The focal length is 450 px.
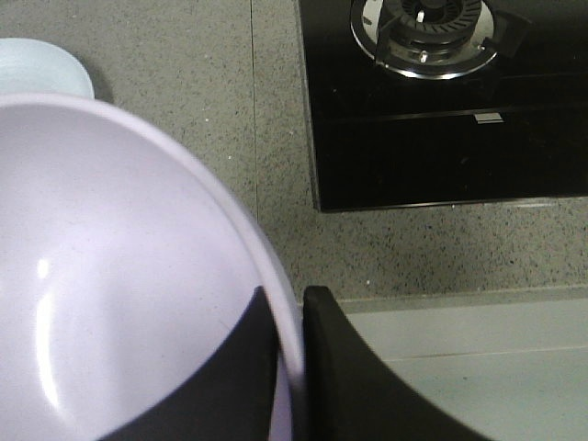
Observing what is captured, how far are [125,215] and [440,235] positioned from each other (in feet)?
1.035

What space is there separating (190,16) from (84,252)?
1.498 feet

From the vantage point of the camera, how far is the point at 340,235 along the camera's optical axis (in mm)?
405

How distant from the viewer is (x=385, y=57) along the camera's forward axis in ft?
1.649

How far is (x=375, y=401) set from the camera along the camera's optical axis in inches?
2.69

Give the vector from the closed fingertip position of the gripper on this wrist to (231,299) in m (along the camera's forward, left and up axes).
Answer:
(0.025, 0.020, 0.000)

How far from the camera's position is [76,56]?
0.510 m

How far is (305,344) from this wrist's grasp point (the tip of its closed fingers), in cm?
2.5

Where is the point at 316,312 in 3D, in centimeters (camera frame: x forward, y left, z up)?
(9.9, -0.5, -2.3)

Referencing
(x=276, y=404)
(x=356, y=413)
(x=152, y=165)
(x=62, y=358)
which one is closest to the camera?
(x=356, y=413)

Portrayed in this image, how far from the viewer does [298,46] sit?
52.5 centimetres

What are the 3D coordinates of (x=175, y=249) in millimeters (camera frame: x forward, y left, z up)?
(153, 40, -15)

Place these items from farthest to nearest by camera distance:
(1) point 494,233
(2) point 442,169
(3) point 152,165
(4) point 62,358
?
(2) point 442,169
(1) point 494,233
(4) point 62,358
(3) point 152,165

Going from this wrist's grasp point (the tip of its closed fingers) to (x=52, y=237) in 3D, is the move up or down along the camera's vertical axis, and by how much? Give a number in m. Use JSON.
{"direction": "up", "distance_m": 0.019}

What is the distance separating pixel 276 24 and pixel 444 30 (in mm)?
192

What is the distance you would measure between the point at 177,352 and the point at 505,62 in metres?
0.497

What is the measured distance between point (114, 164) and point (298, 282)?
10.15 inches

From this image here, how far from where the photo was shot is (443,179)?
17.16 inches

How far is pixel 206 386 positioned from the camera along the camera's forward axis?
0.072 meters

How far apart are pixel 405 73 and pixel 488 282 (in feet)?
0.788

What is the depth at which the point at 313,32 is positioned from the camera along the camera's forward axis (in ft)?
1.740

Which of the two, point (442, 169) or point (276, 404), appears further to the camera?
point (442, 169)

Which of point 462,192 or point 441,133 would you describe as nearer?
point 462,192

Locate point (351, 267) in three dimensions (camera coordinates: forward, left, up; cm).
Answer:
(39.0, -4.9, -5.3)

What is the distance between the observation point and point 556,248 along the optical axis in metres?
0.406

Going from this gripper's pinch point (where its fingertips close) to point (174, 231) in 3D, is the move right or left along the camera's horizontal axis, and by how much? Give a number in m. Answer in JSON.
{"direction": "left", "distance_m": 0.040}

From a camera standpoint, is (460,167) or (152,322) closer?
(152,322)
